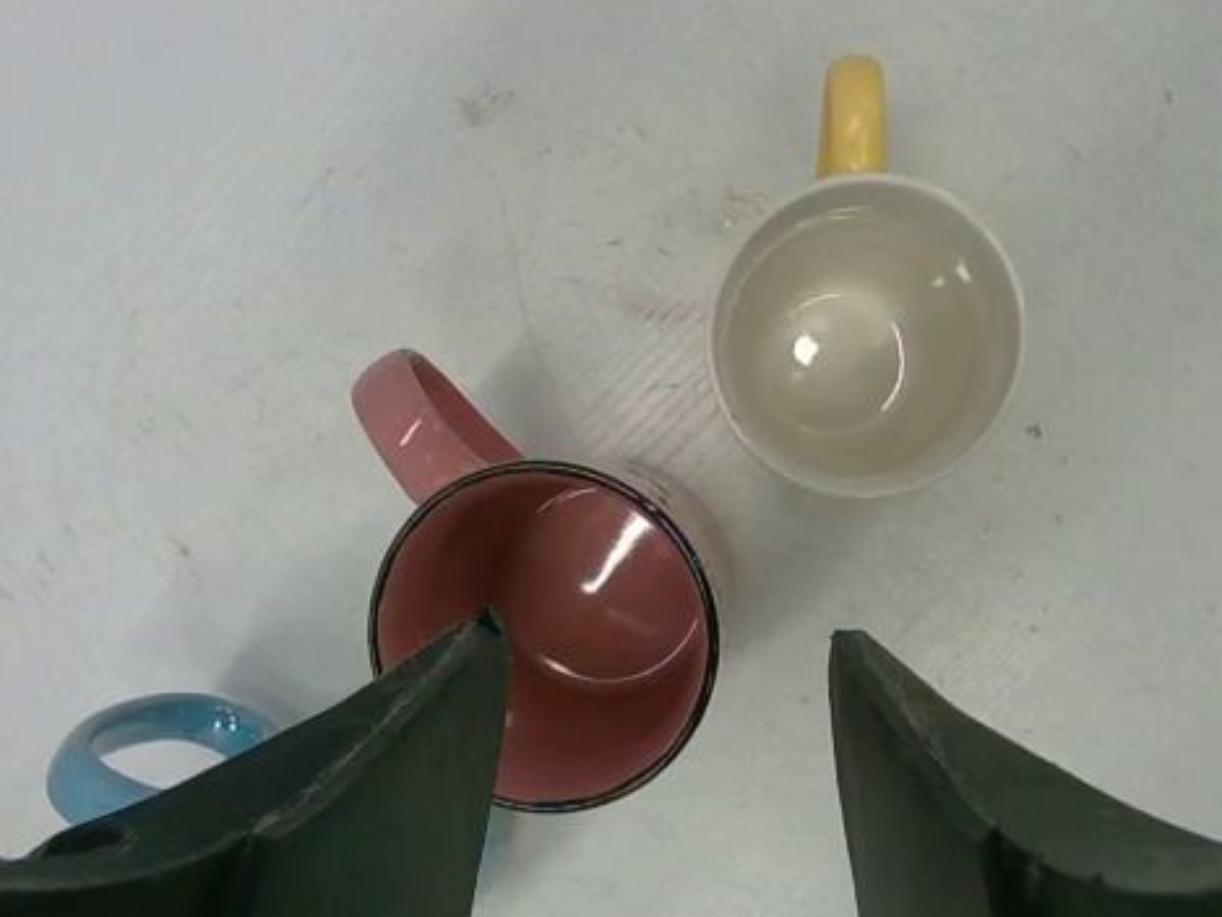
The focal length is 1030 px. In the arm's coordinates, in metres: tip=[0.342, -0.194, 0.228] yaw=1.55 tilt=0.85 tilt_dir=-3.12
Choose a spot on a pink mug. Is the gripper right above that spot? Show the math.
Pink mug: at (592, 564)
Spot straight below the gripper: (703, 587)
Offset right in the picture ≈ -0.045 m
Offset up in the picture ≈ -0.002 m
Picture right, in the arm's axes = (cos(yaw), sin(yaw)) = (cos(1.55), sin(1.55)) = (0.021, 1.000)
Picture up, in the arm's axes = (-sin(yaw), cos(yaw)) = (-1.000, 0.021)
Move = offset right * picture right + offset up * picture up = -0.045 * (0.021, 1.000) + (-0.002) * (-1.000, 0.021) = (0.001, -0.045) m
Target = tip + move = (0.342, -0.194) + (0.001, -0.045) = (0.343, -0.239) m
Length of the move = sqrt(0.001^2 + (-0.045)^2) = 0.045 m
Lined up (within 0.02 m)? 0.045 >= 0.02, so no
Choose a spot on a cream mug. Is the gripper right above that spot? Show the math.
Cream mug: at (866, 350)
Spot straight below the gripper: (703, 587)
Offset right in the picture ≈ 0.048 m
Offset up in the picture ≈ 0.072 m
Picture right, in the arm's axes = (cos(yaw), sin(yaw)) = (cos(1.55), sin(1.55)) = (0.021, 1.000)
Picture up, in the arm's axes = (-sin(yaw), cos(yaw)) = (-1.000, 0.021)
Move = offset right * picture right + offset up * picture up = 0.048 * (0.021, 1.000) + 0.072 * (-1.000, 0.021) = (-0.071, 0.050) m
Target = tip + move = (0.342, -0.194) + (-0.071, 0.050) = (0.271, -0.144) m
Length of the move = sqrt((-0.071)^2 + 0.050^2) = 0.087 m
Lined up (within 0.02 m)? 0.087 >= 0.02, so no
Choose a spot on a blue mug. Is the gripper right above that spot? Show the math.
Blue mug: at (89, 790)
Spot straight below the gripper: (703, 587)
Offset right in the picture ≈ -0.168 m
Offset up in the picture ≈ -0.059 m
Picture right, in the arm's axes = (cos(yaw), sin(yaw)) = (cos(1.55), sin(1.55)) = (0.021, 1.000)
Picture up, in the arm's axes = (-sin(yaw), cos(yaw)) = (-1.000, 0.021)
Move = offset right * picture right + offset up * picture up = -0.168 * (0.021, 1.000) + (-0.059) * (-1.000, 0.021) = (0.055, -0.169) m
Target = tip + move = (0.342, -0.194) + (0.055, -0.169) = (0.397, -0.363) m
Length of the move = sqrt(0.055^2 + (-0.169)^2) = 0.178 m
Lined up (within 0.02 m)? 0.178 >= 0.02, so no
